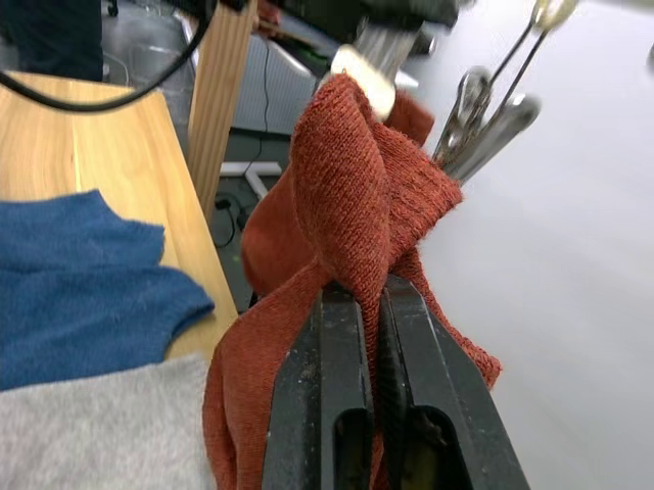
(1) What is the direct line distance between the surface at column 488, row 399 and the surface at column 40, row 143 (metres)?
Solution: Roughly 0.441 m in a straight line.
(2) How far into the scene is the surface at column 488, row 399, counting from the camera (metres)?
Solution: About 0.063 m.
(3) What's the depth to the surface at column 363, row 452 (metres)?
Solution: About 0.062 m.
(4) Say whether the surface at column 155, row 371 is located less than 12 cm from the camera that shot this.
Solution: no
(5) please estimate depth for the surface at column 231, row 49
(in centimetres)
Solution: That's 41.9 cm.
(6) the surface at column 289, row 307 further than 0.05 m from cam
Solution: yes
